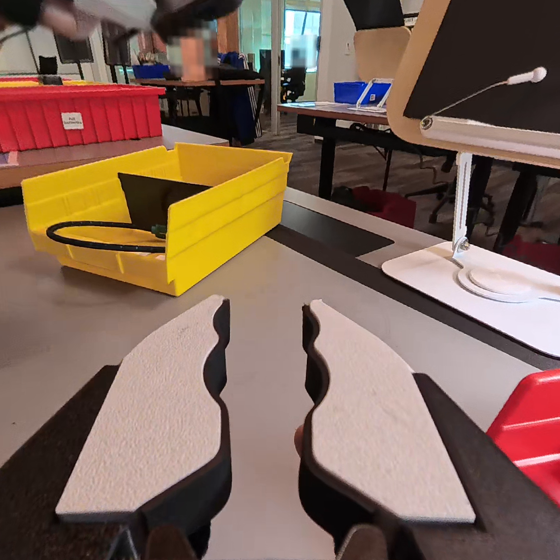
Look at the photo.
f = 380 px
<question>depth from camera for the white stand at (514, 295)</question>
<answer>The camera is 0.416 m from the white stand at (514, 295).</answer>
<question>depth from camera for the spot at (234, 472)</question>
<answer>The camera is 0.225 m from the spot at (234, 472).</answer>
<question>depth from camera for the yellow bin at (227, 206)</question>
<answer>The camera is 0.457 m from the yellow bin at (227, 206).</answer>
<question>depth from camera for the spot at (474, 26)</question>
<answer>The camera is 0.398 m from the spot at (474, 26).</answer>
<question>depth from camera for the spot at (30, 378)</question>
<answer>The camera is 0.298 m from the spot at (30, 378).</answer>
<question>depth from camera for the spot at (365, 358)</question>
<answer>The camera is 0.097 m from the spot at (365, 358).</answer>
